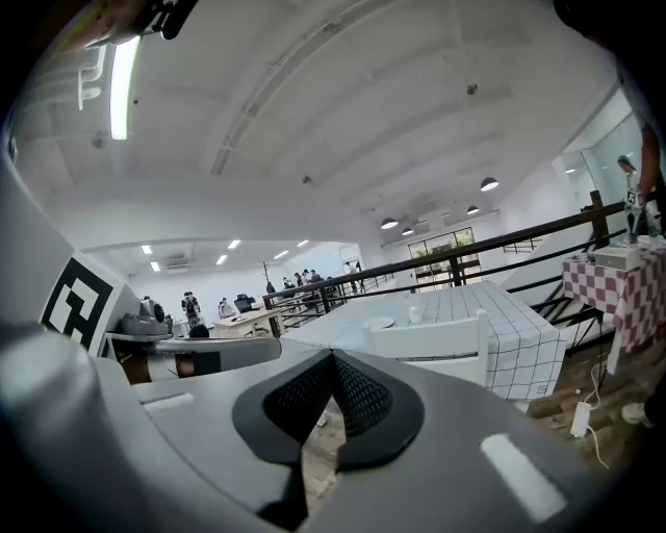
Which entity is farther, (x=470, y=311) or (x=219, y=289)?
(x=219, y=289)

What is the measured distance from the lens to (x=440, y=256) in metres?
1.047

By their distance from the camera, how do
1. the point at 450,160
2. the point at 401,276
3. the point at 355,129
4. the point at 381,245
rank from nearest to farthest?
the point at 355,129 < the point at 450,160 < the point at 381,245 < the point at 401,276

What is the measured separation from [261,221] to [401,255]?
4.979 meters

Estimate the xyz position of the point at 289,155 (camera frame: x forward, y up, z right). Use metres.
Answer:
(2.600, 2.234, -0.842)

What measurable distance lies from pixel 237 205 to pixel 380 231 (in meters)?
4.898

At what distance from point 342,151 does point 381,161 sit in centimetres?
107.7

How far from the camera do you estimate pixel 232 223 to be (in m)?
2.434

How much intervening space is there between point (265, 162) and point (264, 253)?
307.1 cm

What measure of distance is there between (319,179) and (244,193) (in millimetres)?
1818

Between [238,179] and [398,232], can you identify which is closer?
[238,179]

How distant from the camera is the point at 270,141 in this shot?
2131mm

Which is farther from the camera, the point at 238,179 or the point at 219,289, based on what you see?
the point at 219,289

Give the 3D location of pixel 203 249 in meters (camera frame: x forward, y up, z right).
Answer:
(4.217, 0.683, -4.195)

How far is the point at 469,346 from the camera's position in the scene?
0.330 metres

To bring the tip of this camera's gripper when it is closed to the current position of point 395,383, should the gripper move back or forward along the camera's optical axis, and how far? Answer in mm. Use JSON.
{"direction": "back", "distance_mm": 47}

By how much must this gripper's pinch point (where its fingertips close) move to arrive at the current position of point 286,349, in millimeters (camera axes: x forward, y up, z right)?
(741, -411, -266)

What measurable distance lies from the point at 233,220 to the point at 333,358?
10.159 ft

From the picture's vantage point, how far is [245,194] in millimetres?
2641

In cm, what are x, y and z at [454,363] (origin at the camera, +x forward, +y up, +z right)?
(35.6, -27.7, 35.9)

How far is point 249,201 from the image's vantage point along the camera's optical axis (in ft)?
8.843

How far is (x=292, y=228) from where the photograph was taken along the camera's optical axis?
339.8 cm

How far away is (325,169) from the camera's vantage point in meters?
3.223

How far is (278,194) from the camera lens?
10.417 feet

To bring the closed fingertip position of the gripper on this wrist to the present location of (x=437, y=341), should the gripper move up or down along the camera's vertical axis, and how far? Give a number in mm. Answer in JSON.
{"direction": "down", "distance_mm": 153}

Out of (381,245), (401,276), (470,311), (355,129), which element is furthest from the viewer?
(401,276)

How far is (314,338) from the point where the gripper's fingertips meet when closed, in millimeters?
715
